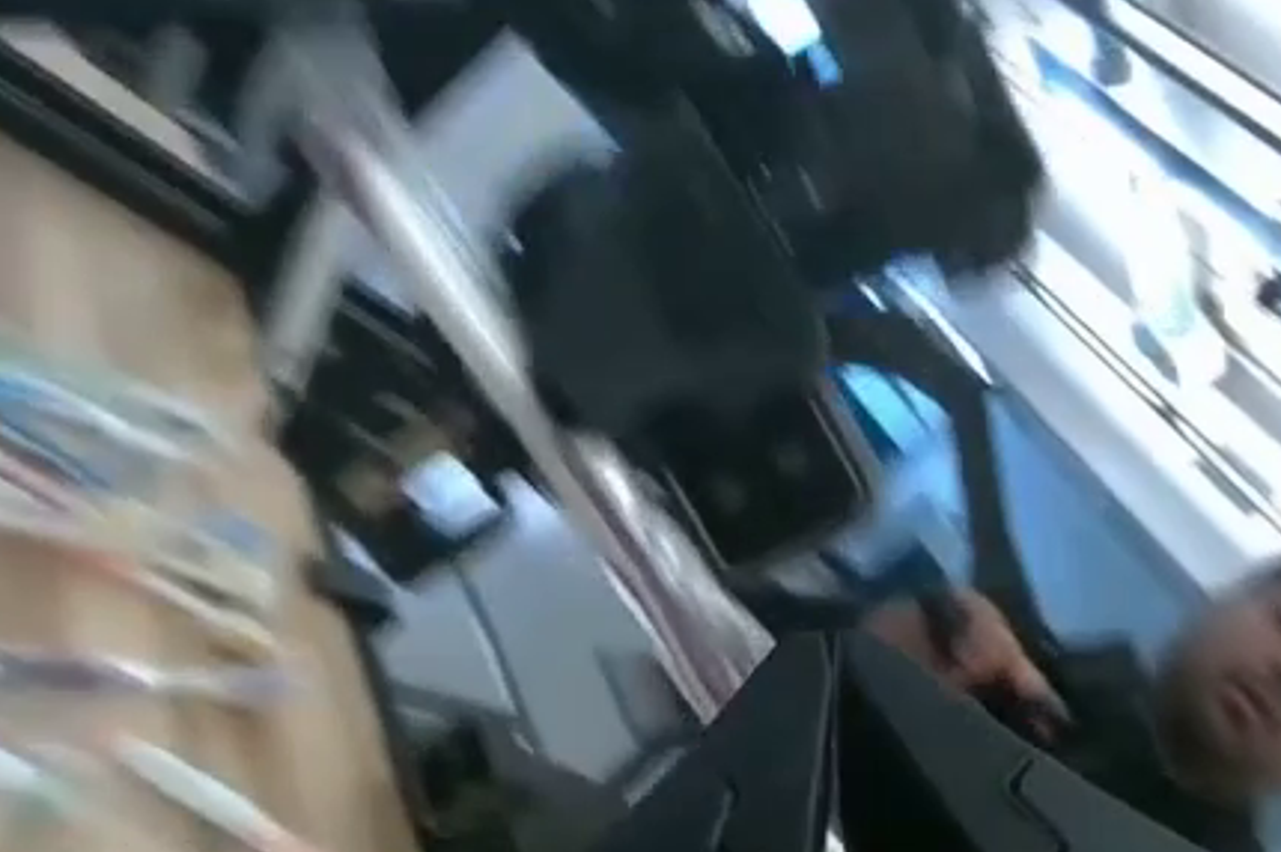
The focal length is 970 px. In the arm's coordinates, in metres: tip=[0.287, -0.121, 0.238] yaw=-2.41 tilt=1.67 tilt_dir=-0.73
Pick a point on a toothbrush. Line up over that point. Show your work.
Toothbrush: pixel (183, 781)
Where the gripper would land: below the picture
Offset right in the picture ≈ -0.055 m
Offset up in the picture ≈ 0.212 m
Picture right, in the arm's axes = (cos(yaw), sin(yaw)) = (cos(-2.41), sin(-2.41)) = (-0.744, -0.668)
Picture up, in the arm's axes = (-sin(yaw), cos(yaw)) = (0.668, -0.744)
Move = offset right × picture right + offset up × picture up = -0.055 × (-0.744, -0.668) + 0.212 × (0.668, -0.744) = (0.183, -0.121) m
Target = tip + move = (0.287, -0.121) + (0.183, -0.121) = (0.470, -0.242) m
Distance to move = √(0.183² + (-0.121)²) = 0.219 m
Already lined up (within 0.02 m)? 0.219 ≥ 0.02, so no
